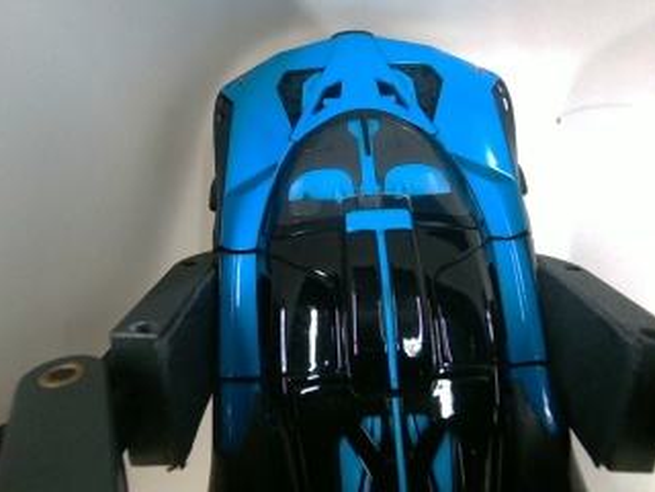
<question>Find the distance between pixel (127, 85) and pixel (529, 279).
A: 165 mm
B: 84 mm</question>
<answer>A</answer>
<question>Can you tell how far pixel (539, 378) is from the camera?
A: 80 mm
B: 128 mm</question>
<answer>A</answer>
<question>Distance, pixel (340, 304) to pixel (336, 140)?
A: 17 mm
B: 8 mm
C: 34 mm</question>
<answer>C</answer>
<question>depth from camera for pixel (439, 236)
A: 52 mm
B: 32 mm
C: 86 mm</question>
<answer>C</answer>
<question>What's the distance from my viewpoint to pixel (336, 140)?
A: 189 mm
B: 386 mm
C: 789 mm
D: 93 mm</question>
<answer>D</answer>
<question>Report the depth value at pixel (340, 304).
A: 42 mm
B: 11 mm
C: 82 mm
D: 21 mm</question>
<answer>C</answer>
